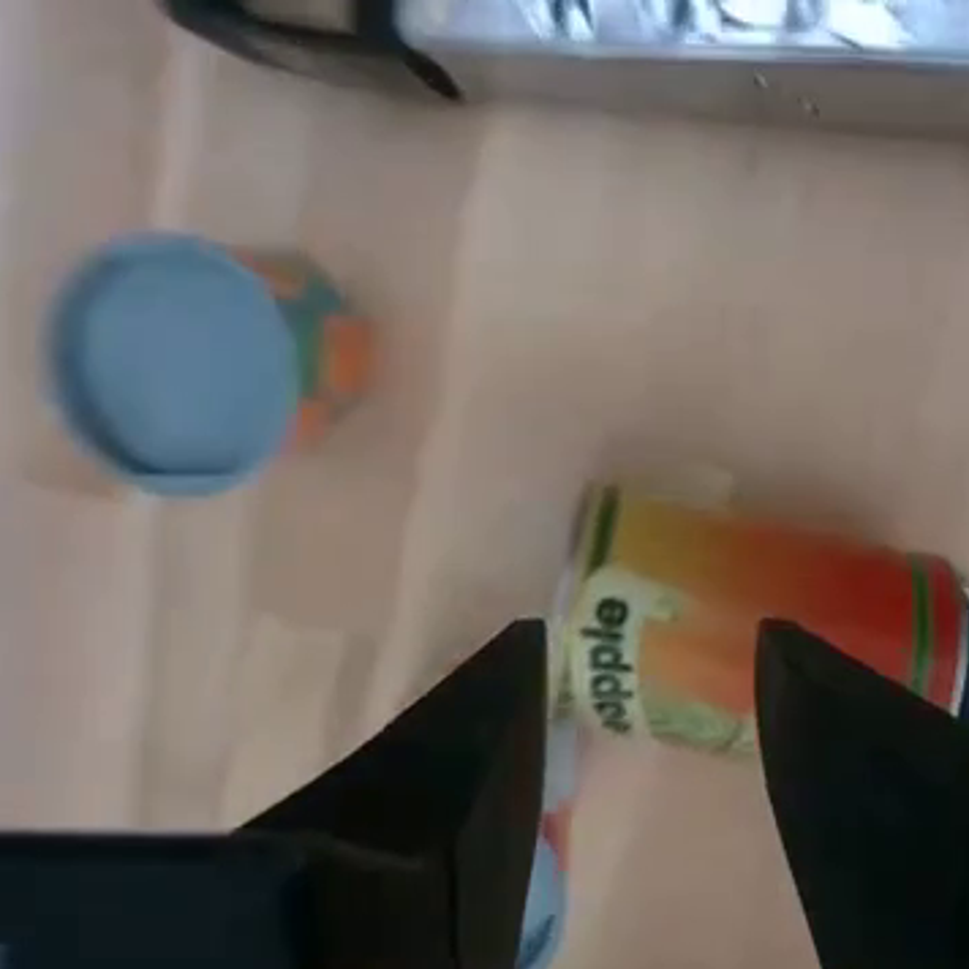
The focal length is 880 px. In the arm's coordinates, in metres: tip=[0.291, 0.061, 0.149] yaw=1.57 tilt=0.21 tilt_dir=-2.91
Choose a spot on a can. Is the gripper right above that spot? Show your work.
Can: at (687, 572)
Spot straight below the gripper: (631, 512)
Offset right in the image ≈ 0.013 m
Offset up in the image ≈ -0.013 m
Image right, in the arm's axes = (cos(yaw), sin(yaw)) = (cos(1.57), sin(1.57)) = (0.001, 1.000)
Image up, in the arm's axes = (-sin(yaw), cos(yaw)) = (-1.000, 0.001)
Move = offset right × image right + offset up × image up = 0.013 × (0.001, 1.000) + (-0.013) × (-1.000, 0.001) = (0.013, 0.013) m
New position = tip + move = (0.291, 0.061) + (0.013, 0.013) = (0.304, 0.074) m
Length of the move = √(0.013² + 0.013²) = 0.018 m
Lined up (within 0.02 m)? 0.018 < 0.02, so yes
